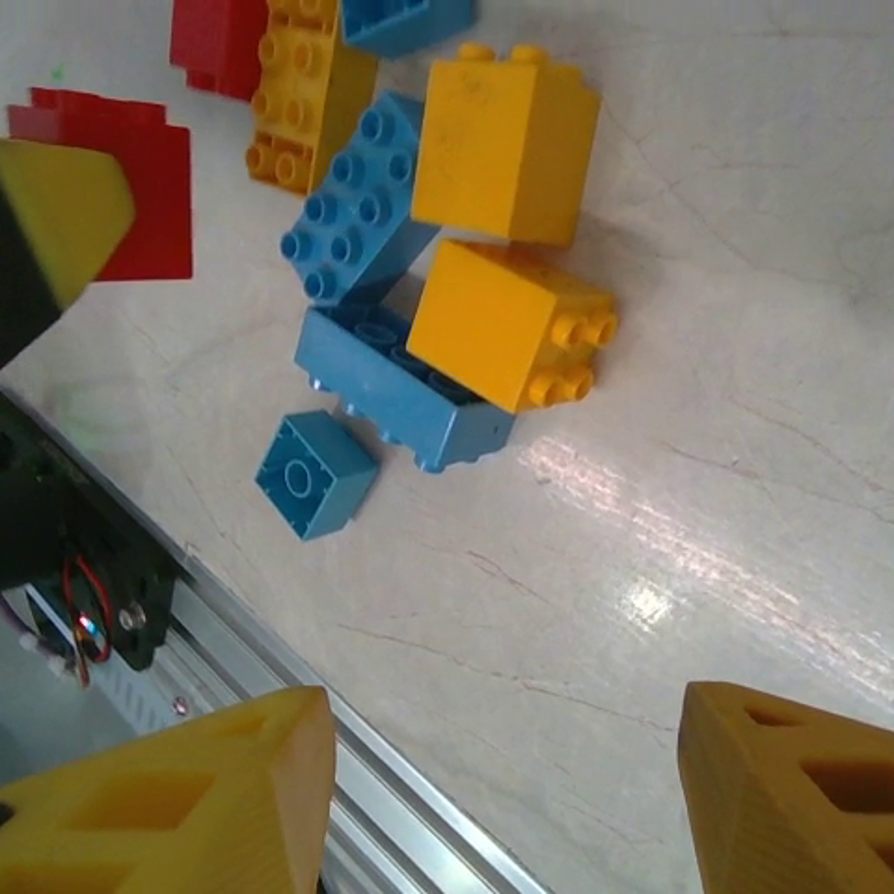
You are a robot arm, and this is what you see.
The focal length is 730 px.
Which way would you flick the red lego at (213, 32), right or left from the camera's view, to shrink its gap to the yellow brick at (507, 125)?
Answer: Right.
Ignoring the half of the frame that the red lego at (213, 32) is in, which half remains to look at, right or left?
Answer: Right.
